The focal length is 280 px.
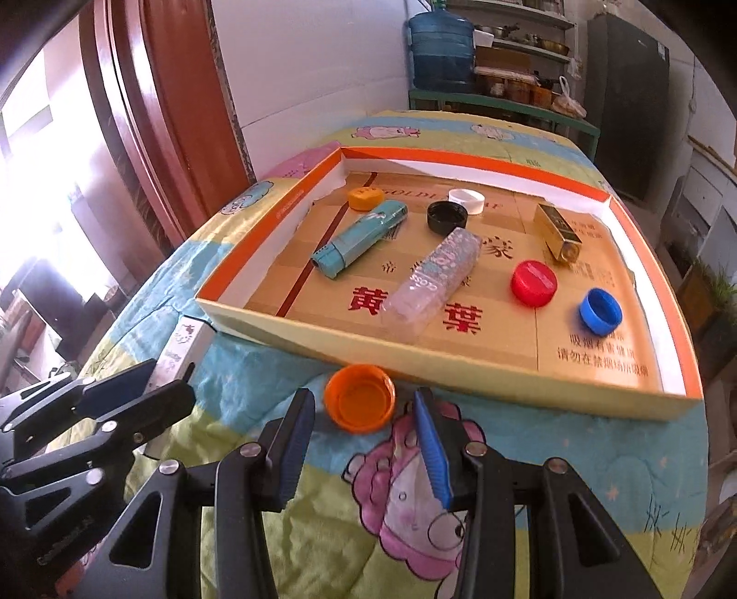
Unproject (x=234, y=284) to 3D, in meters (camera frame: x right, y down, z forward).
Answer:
(-0.083, -0.024, 0.163)

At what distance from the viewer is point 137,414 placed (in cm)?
8.3

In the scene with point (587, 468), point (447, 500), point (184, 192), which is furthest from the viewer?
point (184, 192)

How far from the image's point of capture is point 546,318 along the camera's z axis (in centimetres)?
14.4

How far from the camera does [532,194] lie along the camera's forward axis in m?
0.229

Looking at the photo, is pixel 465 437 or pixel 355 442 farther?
pixel 355 442

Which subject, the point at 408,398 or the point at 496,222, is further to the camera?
the point at 496,222

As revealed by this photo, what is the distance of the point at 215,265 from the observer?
20.7 cm

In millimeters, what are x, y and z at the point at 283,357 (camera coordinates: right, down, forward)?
(-44, 19, 145)

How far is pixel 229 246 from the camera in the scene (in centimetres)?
22.0

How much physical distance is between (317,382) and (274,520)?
0.232 feet

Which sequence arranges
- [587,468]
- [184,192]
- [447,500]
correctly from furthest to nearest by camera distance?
[184,192], [587,468], [447,500]

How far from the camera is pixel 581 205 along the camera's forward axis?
0.209m

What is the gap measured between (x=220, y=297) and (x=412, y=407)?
12.5 cm

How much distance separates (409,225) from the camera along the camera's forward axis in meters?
0.201

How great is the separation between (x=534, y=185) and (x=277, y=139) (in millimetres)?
342

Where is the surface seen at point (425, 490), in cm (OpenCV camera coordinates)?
(2.4, 6.9, 10.0)

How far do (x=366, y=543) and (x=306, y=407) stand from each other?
64 mm

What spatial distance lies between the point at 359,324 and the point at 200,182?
0.263 m

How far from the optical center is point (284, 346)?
0.463ft

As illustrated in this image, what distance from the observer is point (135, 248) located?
0.437m

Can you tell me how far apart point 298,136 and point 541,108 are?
3.311ft

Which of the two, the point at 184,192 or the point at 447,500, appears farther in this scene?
the point at 184,192
